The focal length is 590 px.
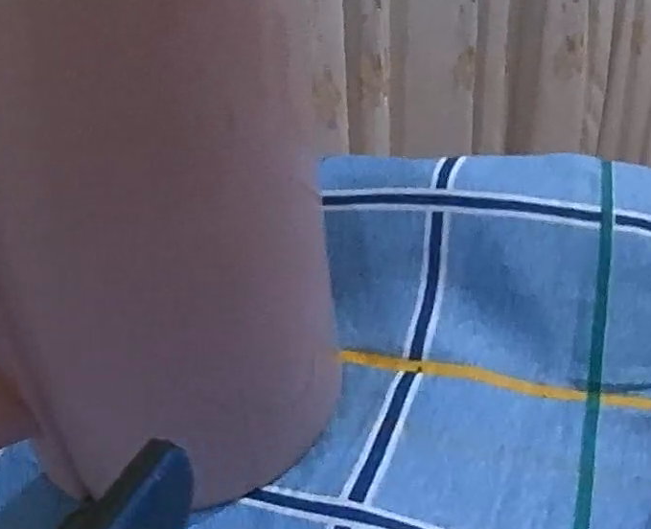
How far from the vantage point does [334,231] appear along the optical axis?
0.956 feet

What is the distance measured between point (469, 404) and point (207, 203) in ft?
0.43

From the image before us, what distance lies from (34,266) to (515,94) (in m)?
1.24

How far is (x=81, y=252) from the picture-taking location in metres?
0.14

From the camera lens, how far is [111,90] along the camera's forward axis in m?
0.13

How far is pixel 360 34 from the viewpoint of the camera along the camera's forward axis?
3.051ft

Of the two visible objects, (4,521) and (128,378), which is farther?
(4,521)

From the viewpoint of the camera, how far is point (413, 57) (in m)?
1.04

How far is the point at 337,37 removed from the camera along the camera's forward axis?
85.2 cm

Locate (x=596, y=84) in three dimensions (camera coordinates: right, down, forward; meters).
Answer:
(0.640, -0.444, 1.261)

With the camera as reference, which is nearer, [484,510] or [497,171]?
[484,510]

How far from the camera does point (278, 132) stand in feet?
0.54

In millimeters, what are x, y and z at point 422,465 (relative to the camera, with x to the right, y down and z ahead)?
(33, 73, 201)

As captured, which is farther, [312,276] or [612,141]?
[612,141]

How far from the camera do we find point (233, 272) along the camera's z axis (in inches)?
6.57

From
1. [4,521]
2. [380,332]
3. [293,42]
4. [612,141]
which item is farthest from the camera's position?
[612,141]

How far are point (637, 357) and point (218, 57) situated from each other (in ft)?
0.63

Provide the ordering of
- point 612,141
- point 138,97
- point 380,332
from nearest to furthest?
point 138,97 < point 380,332 < point 612,141

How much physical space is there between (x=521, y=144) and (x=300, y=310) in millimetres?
1200

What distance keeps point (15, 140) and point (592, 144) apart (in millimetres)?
1448

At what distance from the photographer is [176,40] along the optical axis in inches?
5.06

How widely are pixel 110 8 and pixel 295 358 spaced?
0.417 ft

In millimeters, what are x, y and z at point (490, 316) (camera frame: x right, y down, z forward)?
(71, 23, 247)
